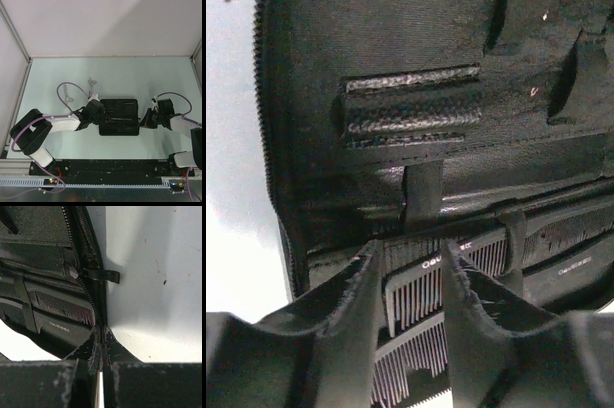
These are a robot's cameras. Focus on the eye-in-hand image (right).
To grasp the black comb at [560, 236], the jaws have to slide right.
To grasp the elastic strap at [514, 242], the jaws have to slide right.
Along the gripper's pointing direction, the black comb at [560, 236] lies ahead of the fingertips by 4 centimetres.
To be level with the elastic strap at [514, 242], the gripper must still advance 2 centimetres.
